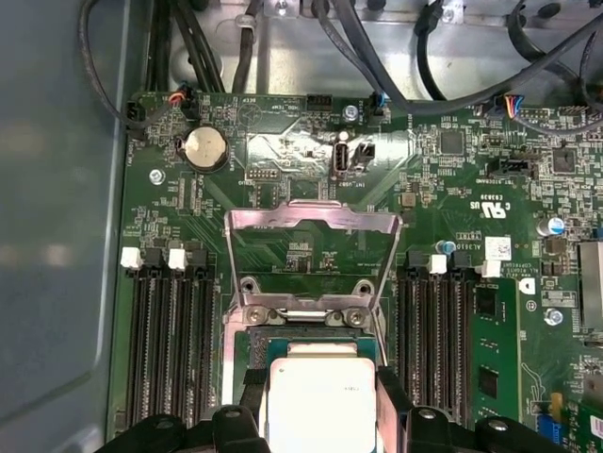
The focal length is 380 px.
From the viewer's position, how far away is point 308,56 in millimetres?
206

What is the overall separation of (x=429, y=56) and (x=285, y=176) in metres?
0.108

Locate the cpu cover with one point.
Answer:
(312, 217)

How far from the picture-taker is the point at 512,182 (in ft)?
0.613

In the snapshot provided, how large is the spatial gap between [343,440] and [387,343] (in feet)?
0.159

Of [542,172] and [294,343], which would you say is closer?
[294,343]

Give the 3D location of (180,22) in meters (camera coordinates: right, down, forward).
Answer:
(-0.064, -0.112, 0.200)

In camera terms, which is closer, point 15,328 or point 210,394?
point 15,328

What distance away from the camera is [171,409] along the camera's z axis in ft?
0.556

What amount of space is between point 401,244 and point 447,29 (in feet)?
0.419

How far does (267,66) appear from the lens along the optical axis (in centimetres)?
20.5

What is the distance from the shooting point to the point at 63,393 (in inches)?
5.58

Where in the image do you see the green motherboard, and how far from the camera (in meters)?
(283,142), 0.186 meters

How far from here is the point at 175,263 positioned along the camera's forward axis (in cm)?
16.1

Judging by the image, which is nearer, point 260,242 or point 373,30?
point 260,242

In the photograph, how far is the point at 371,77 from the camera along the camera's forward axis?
0.498ft

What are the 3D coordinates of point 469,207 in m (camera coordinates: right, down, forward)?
(0.085, -0.012, 0.185)

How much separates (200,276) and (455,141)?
0.466 feet

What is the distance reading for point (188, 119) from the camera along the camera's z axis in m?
0.186
